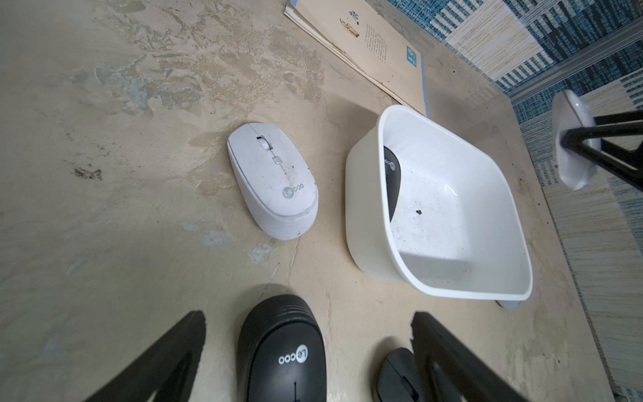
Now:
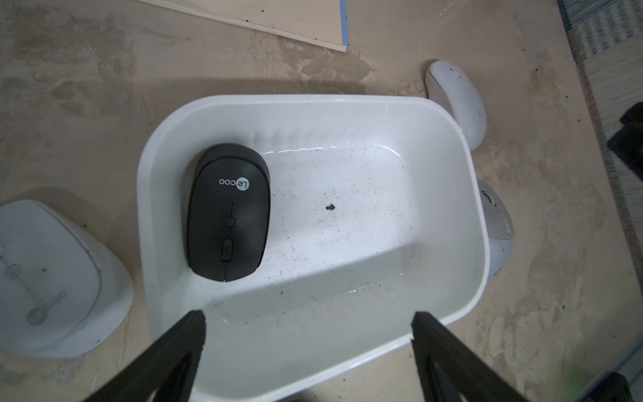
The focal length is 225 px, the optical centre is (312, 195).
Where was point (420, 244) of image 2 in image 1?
[468, 263]
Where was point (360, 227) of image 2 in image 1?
[434, 233]
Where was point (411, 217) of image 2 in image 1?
[462, 241]
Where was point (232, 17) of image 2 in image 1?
[374, 78]
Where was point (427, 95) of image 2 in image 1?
hidden
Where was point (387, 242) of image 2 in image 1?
[450, 252]
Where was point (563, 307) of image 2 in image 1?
[559, 362]
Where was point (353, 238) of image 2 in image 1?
[431, 239]
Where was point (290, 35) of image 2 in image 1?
[400, 100]
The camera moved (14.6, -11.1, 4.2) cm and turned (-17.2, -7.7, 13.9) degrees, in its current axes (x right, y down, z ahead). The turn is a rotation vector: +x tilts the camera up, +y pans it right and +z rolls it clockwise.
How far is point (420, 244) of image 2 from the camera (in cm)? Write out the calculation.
Same point in image 1: (468, 263)
Lens distortion: small
Corrected for the turn = (468, 263) rotated by (17.2, 7.7, -13.9) degrees = (518, 151)
Shift in x = 518 - 420 = 98 px
Pixels from centre = 518 - 312 = 206 px
Depth = (focal length × move right - pixels from centre × move ahead) / shift = (225 × 14.6 - 206 × 4.2) / 98 = (3285 - 865.2) / 98 = 2419.8 / 98 = 24.7 cm
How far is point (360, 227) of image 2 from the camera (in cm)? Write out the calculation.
Same point in image 1: (434, 233)
Lens distortion: small
Corrected for the turn = (434, 233) rotated by (17.2, 7.7, -13.9) degrees = (476, 128)
Shift in x = 476 - 360 = 116 px
Pixels from centre = 476 - 312 = 164 px
Depth = (focal length × move right - pixels from centre × move ahead) / shift = (225 × 14.6 - 164 × 4.2) / 116 = (3285 - 688.8) / 116 = 2596.2 / 116 = 22.4 cm
